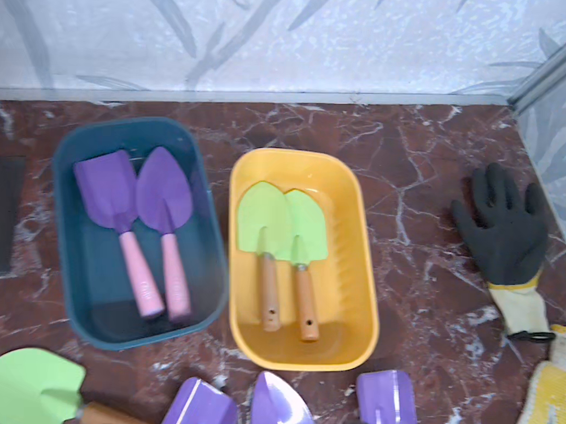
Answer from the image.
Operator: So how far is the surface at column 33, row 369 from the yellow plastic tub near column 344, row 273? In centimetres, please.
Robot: approx. 37.6 cm
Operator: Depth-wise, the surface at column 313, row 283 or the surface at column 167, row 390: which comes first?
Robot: the surface at column 167, row 390
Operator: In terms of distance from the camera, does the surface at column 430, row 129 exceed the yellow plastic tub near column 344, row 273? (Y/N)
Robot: Y
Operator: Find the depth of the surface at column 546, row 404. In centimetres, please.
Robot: approx. 50.6 cm
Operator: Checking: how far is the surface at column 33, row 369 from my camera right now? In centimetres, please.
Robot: approx. 34.6 cm
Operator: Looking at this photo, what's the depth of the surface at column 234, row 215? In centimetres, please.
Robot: approx. 42.3 cm
